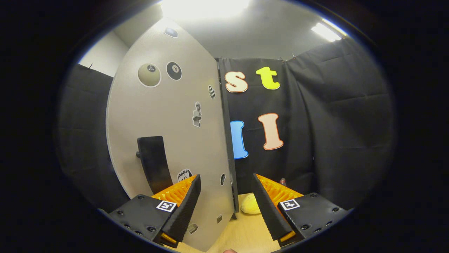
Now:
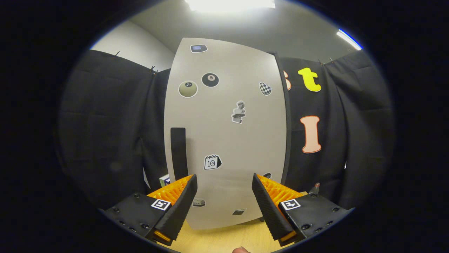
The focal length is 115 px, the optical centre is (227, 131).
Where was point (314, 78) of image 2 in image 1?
[273, 76]
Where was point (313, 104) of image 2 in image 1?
[271, 102]
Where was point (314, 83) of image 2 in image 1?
[272, 81]
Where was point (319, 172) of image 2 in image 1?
[287, 167]
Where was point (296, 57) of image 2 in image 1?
[256, 57]
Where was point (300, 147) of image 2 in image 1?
[260, 144]
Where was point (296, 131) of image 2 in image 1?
[254, 130]
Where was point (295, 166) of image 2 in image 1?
[259, 163]
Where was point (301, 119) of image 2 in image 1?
[259, 118]
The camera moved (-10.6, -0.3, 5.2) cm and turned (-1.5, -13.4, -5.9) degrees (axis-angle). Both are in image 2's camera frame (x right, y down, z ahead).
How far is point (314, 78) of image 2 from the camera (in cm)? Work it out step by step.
Same point in image 1: (273, 76)
Lens distortion: too large to triangulate
Depth by eye: about 73.1 cm
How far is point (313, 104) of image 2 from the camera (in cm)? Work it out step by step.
Same point in image 1: (271, 102)
Lens distortion: too large to triangulate
Depth by eye: about 73.0 cm
